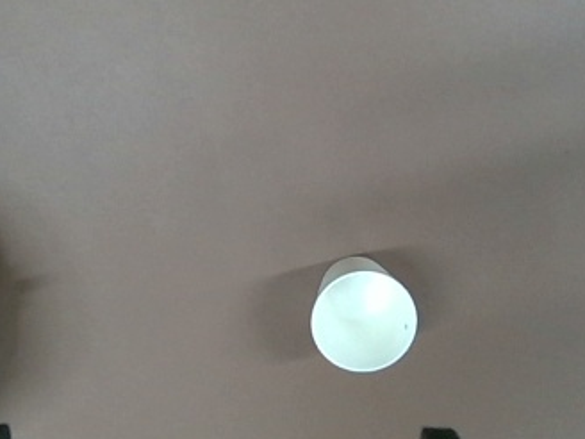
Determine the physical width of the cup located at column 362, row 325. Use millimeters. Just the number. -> 78
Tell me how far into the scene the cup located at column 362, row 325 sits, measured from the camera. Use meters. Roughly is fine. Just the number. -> 0.51
